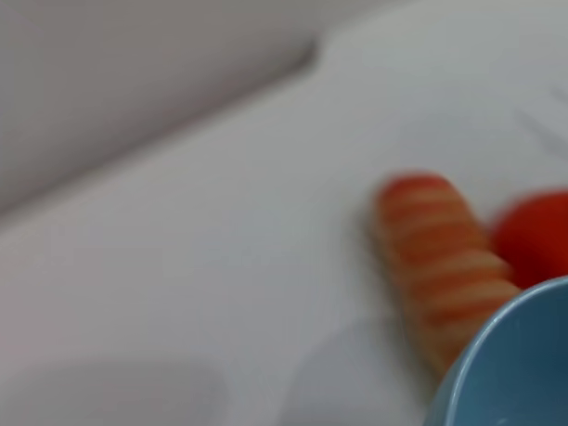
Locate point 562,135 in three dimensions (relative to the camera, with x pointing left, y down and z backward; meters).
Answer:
(-0.216, -0.060, -0.446)

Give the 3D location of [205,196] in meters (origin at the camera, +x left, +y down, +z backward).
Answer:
(0.048, -0.010, -0.344)

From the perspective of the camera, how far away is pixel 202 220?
33.3cm

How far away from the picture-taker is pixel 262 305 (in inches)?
12.07

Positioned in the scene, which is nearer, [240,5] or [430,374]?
[430,374]

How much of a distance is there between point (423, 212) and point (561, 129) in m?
0.205

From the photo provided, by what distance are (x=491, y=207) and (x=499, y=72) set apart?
0.155 metres

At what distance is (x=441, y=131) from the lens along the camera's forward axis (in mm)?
422

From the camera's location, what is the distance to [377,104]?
426 mm

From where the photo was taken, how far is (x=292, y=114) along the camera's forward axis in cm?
40.2

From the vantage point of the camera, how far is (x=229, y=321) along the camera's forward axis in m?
0.297

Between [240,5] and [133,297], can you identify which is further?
[240,5]

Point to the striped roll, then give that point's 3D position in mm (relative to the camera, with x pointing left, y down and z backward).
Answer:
[444,262], at (-84, 26, -299)

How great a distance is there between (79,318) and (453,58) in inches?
14.30

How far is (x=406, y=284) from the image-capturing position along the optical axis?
299mm

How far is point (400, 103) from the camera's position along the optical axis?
432 millimetres

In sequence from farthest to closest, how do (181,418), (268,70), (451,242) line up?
(268,70), (451,242), (181,418)

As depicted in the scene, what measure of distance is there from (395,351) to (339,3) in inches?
12.36
